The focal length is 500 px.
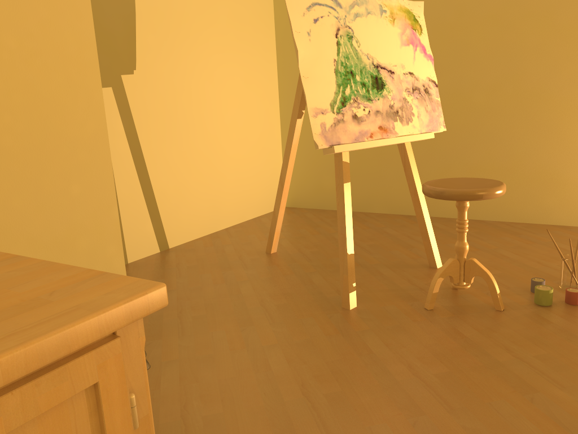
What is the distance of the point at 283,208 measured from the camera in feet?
10.2

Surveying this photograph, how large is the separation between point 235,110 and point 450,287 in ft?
7.54

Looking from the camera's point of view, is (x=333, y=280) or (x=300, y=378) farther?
(x=333, y=280)

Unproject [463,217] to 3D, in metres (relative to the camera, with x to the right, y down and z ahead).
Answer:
(0.77, 0.00, 2.20)

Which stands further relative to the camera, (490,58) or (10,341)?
(490,58)

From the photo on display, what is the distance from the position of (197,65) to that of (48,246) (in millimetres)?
2653

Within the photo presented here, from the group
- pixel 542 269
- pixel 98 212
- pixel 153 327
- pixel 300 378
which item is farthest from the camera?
pixel 542 269

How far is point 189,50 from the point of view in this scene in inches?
139

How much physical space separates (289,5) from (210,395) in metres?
1.56

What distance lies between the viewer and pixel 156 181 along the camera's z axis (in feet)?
11.0

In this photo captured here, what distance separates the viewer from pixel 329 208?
448 cm

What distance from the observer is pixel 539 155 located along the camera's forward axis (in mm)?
3497

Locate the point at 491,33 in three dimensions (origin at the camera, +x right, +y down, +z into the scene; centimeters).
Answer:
(142, -128, 350)

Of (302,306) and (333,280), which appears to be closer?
(302,306)

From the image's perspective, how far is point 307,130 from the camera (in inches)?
175

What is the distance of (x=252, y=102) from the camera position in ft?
13.7

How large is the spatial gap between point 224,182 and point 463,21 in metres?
2.12

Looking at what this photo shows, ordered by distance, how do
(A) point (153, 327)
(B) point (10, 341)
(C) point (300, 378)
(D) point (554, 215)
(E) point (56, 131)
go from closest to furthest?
(B) point (10, 341)
(E) point (56, 131)
(C) point (300, 378)
(A) point (153, 327)
(D) point (554, 215)

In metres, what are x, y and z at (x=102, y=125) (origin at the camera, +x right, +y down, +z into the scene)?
(-0.49, -0.24, 1.33)

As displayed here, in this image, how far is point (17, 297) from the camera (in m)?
0.57

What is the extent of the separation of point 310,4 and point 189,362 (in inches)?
61.8

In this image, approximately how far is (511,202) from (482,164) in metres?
0.35

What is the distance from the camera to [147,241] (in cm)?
331
